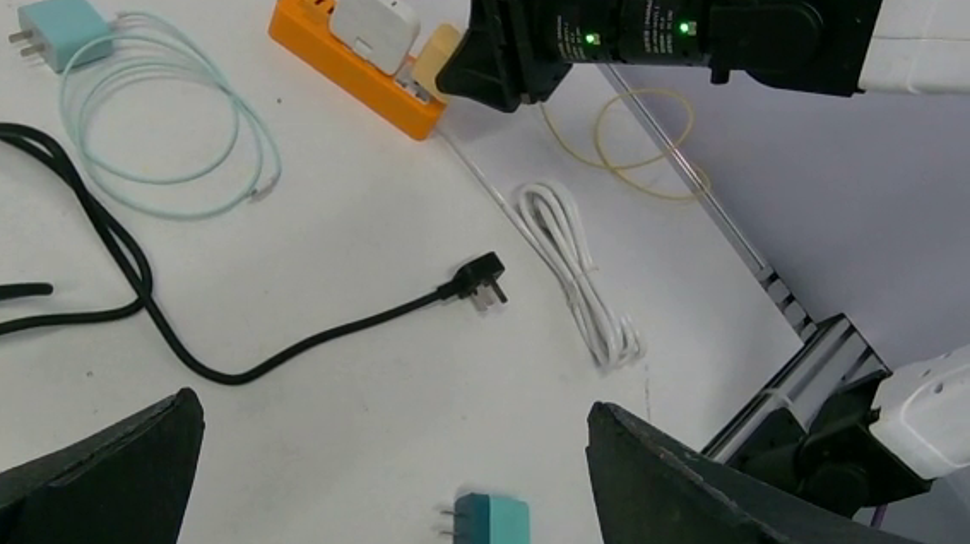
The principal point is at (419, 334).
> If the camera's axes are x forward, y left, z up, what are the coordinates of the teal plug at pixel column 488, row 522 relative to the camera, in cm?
(43.1, -4.4, -12.1)
